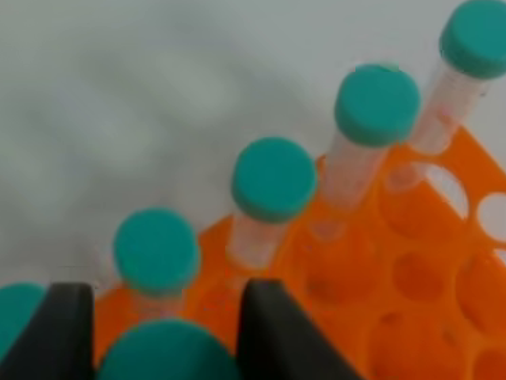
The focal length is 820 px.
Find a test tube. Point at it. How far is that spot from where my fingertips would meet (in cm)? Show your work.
Where the fingertips would meet: pixel (168, 341), depth: about 12.4 cm
Test tube: pixel (276, 171), depth: about 21.6 cm
Forward = object depth - fingertip depth = 21.6 - 12.4 = 9.2 cm
Right of the fingertips: about 3.1 cm
Down from the fingertips: about -2.2 cm
Total distance = sqrt(forward^2 + right^2 + down^2) = sqrt(9.2^2 + 3.1^2 + (-2.2)^2) = 10.0 cm
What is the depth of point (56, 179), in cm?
34.5
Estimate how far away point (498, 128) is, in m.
0.36
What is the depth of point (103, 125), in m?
0.36
